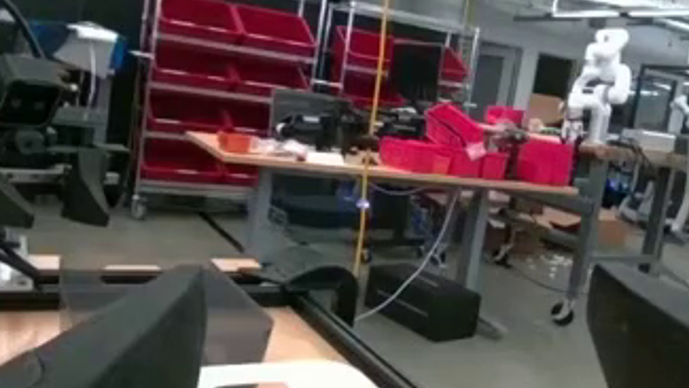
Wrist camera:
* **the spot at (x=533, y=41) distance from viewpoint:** 5.40 m
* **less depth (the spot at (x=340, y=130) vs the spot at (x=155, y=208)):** the spot at (x=340, y=130)
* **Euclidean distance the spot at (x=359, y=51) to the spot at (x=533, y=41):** 2.07 m
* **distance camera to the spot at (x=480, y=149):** 2.88 m
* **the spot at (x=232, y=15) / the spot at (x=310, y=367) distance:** 3.49 m
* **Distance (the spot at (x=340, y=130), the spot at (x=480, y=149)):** 0.59 m
